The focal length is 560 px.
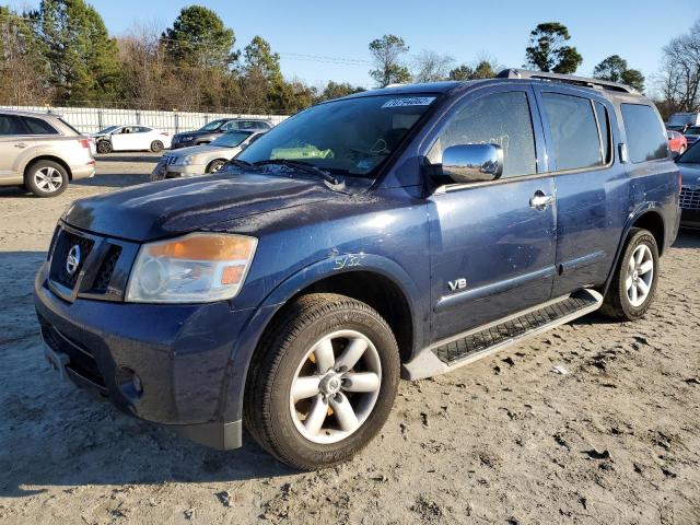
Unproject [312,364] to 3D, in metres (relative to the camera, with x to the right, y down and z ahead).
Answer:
(-0.17, 0.45, 2.50)

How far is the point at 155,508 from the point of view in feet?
7.48

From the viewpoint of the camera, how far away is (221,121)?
21.6m

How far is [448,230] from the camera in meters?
2.84

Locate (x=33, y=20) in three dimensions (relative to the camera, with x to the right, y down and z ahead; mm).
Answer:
(-28179, -21560, 50125)

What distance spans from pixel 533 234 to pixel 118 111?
3636 cm

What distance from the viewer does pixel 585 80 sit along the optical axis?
421cm

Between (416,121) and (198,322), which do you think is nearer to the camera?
(198,322)

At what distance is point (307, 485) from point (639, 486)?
4.69ft

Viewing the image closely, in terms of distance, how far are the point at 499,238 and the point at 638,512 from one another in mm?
1439

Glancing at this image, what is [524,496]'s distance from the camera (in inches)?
93.0

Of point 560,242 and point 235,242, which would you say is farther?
point 560,242

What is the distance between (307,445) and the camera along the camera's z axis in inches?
95.5

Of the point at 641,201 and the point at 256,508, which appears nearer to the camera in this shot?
the point at 256,508

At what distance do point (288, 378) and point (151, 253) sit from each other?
73 centimetres

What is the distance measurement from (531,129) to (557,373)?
154 cm

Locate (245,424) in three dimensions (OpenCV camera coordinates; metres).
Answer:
(-0.44, 0.69, 2.38)

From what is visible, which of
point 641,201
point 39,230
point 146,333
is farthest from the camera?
point 39,230

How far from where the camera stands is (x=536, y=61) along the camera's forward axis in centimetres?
5725

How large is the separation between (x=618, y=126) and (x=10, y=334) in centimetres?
465

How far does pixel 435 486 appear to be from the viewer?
7.97ft

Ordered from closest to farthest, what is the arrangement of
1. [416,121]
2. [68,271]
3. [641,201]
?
1. [68,271]
2. [416,121]
3. [641,201]

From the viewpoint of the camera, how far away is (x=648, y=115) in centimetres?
471
